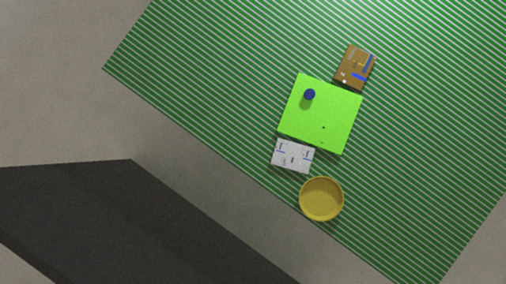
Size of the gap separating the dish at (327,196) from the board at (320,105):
5.8 centimeters
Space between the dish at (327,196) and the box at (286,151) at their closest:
1.2 centimeters
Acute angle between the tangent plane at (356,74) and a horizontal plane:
0 deg
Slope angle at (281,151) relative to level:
0 deg
